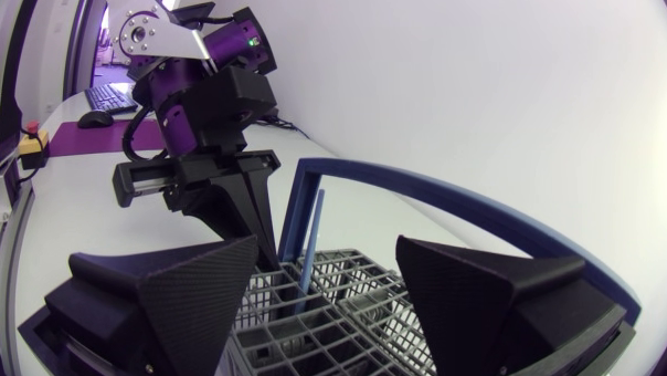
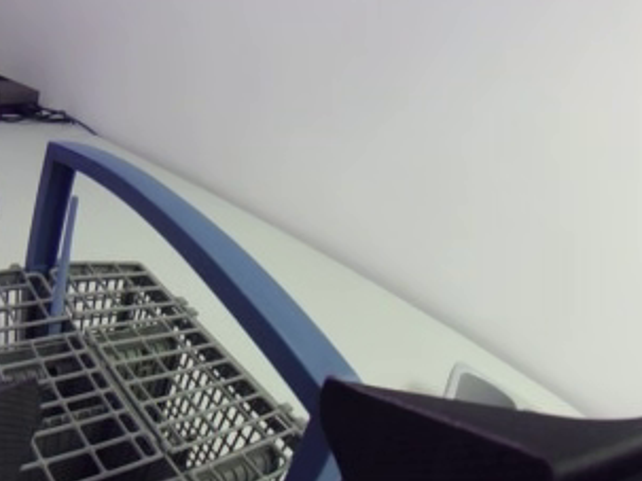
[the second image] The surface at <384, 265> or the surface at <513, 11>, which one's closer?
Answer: surface at <513, 11>
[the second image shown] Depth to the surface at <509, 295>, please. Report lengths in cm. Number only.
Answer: 69.3
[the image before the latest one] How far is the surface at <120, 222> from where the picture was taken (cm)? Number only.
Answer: 27.3
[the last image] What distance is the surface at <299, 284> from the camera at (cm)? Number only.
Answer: 65.4
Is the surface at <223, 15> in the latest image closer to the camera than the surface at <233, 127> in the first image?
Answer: No.
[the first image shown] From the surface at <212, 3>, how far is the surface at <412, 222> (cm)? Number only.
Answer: 93.7
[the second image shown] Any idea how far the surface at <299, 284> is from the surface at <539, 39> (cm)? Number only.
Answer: 50.1
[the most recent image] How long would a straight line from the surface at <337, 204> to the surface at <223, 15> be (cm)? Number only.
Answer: 39.1
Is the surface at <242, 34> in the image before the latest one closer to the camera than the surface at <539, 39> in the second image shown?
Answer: Yes.
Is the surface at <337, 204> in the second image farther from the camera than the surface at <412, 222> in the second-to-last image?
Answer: Yes.
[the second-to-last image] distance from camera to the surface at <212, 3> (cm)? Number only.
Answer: 60.9
